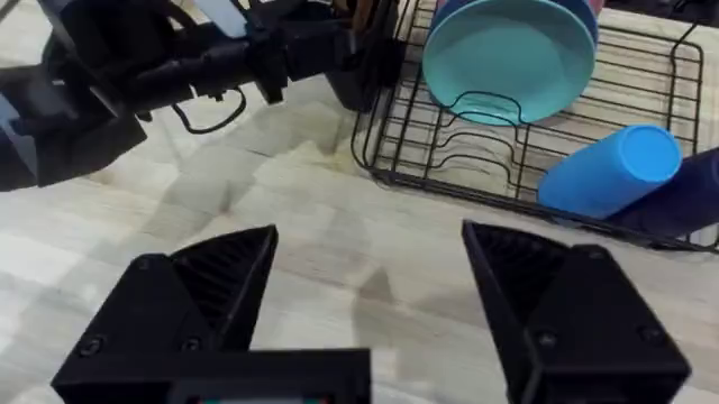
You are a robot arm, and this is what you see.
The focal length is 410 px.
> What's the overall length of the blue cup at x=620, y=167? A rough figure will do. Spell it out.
thirteen centimetres
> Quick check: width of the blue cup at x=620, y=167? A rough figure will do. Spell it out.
six centimetres
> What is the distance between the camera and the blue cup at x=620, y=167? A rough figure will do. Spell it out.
thirty-four centimetres
